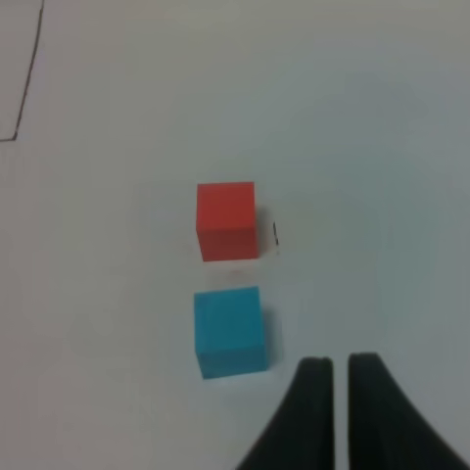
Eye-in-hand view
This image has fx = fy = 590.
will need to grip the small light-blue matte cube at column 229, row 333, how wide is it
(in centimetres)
I'd say 4.0 cm.

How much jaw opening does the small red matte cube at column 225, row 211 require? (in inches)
Roughly 1.5 in.

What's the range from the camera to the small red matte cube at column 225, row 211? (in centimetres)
Looks like 39.6 cm.

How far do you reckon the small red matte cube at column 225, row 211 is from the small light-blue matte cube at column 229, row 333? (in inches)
Somewhere around 3.5 in.

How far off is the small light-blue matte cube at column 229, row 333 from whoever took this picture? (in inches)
About 13.6 in from the camera.

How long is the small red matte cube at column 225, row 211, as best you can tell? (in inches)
2.1 in end to end.

